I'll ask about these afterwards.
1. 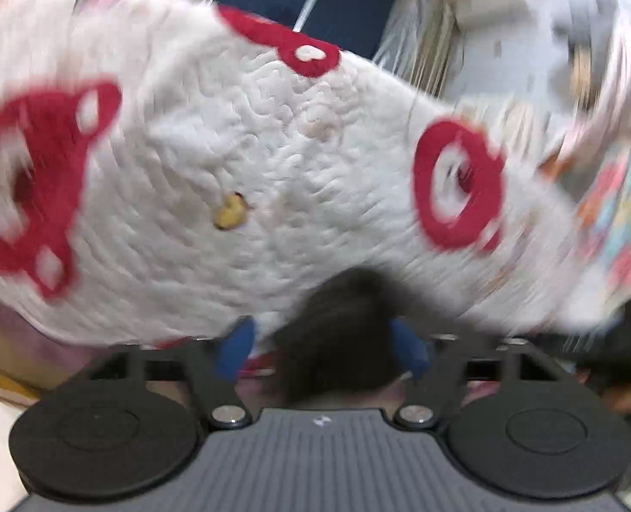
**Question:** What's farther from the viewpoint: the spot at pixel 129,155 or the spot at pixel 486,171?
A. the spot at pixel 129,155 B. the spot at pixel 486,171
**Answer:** B

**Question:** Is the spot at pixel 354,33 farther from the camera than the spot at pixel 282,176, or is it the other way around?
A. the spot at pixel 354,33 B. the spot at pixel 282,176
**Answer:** A

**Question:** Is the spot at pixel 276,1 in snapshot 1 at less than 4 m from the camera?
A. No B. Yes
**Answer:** B

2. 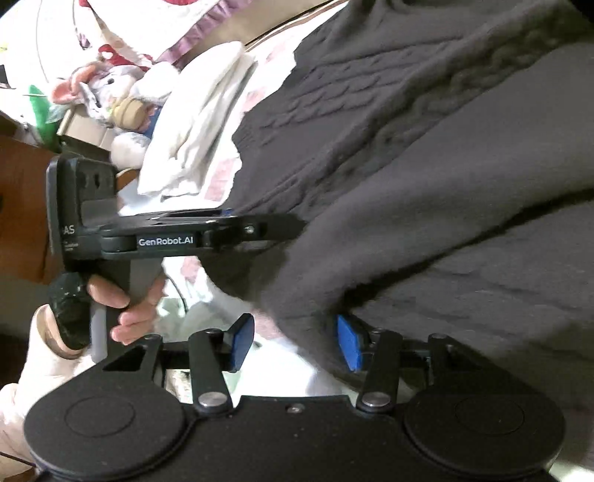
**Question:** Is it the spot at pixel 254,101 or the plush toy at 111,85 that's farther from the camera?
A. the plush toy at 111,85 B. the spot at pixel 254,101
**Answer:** A

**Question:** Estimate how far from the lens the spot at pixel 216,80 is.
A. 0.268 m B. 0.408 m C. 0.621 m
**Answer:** B

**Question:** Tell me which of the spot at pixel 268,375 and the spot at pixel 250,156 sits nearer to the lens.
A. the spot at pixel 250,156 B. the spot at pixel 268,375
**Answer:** B

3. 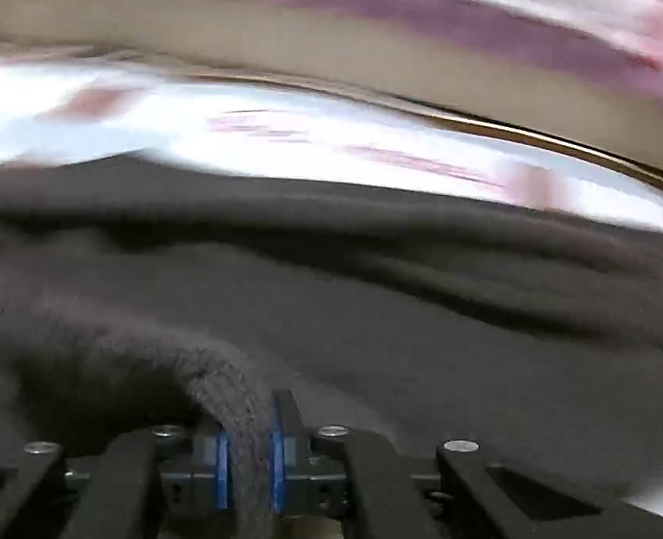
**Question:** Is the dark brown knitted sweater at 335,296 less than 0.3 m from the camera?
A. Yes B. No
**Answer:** B

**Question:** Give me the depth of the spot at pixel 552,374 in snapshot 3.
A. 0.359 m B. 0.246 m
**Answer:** A

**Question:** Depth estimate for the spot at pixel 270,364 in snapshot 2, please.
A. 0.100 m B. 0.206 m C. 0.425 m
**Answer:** B

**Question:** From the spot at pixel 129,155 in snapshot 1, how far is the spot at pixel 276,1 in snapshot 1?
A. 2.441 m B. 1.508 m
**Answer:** A

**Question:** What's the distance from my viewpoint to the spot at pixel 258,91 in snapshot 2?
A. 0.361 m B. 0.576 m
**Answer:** A

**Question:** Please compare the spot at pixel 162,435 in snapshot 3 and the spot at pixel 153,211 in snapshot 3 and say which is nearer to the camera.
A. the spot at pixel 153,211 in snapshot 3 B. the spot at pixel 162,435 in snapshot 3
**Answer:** B

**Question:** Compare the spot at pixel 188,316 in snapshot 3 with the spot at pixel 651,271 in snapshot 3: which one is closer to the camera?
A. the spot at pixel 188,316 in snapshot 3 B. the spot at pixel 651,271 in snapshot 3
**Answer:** A

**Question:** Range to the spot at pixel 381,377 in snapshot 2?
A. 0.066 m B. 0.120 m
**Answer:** A

